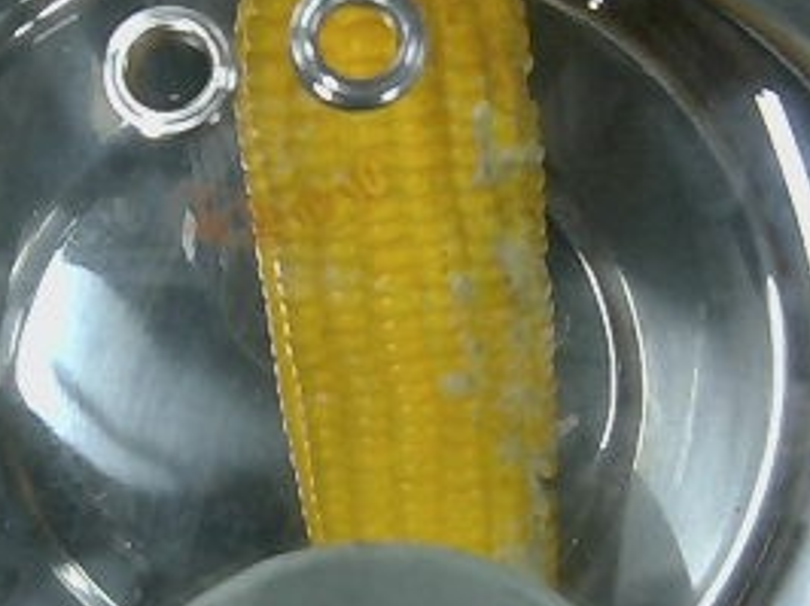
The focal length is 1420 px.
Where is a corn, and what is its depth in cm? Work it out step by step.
Pixel: (394, 214)
Edges: (261, 259), (544, 242)
Apparent size = sqrt((544 - 261)**2 + (259 - 242)**2) = 284 px
Actual size ~ 4.8 cm
Distance from the camera = focal length * actual size / apparent size = 1420 * 4.8 / 284 = 24.0 cm
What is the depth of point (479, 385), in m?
0.238
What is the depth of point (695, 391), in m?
0.266
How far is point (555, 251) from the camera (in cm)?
26.9
